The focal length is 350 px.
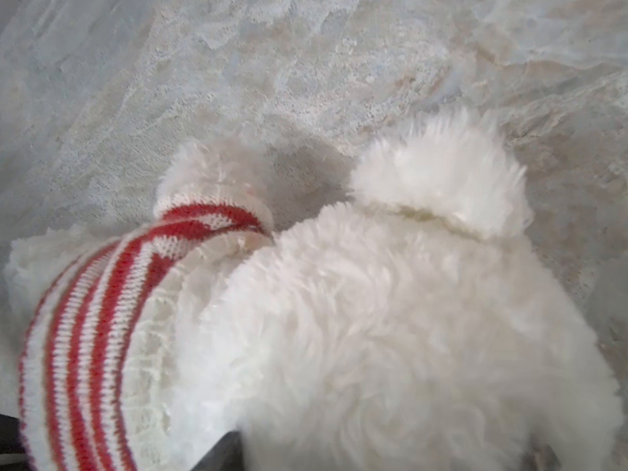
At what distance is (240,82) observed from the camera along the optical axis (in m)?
0.267

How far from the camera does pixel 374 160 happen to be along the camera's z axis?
9.9 centimetres

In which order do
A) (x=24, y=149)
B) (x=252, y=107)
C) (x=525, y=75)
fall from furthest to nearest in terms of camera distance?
1. (x=24, y=149)
2. (x=252, y=107)
3. (x=525, y=75)

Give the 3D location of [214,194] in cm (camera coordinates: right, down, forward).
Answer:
(-4.3, -1.6, 16.5)

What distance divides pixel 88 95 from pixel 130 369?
302mm

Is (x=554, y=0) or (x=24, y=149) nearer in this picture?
(x=554, y=0)

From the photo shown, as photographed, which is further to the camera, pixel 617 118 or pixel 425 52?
pixel 425 52

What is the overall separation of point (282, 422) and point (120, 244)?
111 mm

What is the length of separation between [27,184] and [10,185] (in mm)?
25

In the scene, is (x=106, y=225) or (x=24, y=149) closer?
(x=106, y=225)

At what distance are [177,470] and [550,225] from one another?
0.175 meters

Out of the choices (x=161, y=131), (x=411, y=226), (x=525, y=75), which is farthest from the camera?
(x=161, y=131)

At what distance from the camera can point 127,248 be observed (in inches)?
5.94

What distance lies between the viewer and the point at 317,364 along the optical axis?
3.13 inches

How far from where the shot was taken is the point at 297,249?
0.092m

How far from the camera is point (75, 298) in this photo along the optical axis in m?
0.149

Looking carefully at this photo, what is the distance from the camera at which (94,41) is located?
36.6cm

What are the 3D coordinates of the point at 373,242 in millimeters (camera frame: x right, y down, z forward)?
(15, 2, 85)

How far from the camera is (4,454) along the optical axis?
183 millimetres

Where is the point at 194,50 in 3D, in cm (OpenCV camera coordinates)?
(-9.0, -13.4, 29.8)

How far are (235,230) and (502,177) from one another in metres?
0.107

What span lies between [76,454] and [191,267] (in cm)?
7.6

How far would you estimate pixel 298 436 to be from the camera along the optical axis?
0.077m
